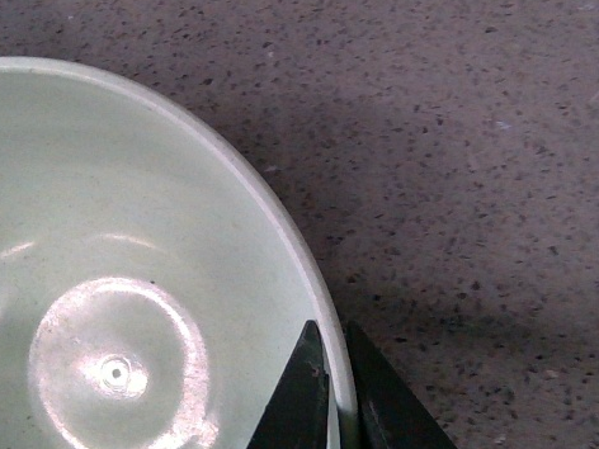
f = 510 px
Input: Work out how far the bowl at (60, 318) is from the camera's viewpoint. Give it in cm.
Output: Around 13.5 cm.
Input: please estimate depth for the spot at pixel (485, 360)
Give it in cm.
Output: Around 14.6 cm.
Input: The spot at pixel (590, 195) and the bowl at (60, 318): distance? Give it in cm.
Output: Around 16.2 cm.
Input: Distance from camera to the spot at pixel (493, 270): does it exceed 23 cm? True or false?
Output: False.
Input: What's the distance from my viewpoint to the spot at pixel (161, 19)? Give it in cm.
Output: Around 18.6 cm.
